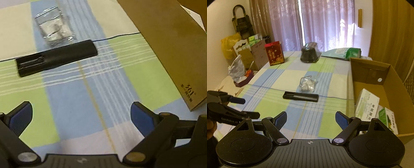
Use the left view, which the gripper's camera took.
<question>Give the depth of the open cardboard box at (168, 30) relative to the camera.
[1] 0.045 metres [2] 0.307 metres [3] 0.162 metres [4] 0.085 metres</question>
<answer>2</answer>
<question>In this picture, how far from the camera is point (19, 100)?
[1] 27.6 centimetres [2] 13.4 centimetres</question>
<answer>1</answer>
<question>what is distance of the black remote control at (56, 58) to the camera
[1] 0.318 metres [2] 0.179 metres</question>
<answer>1</answer>
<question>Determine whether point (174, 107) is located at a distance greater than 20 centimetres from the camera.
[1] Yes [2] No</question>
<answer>1</answer>
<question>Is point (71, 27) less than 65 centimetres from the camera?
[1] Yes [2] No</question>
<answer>1</answer>
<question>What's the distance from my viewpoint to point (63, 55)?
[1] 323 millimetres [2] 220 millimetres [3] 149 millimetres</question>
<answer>1</answer>
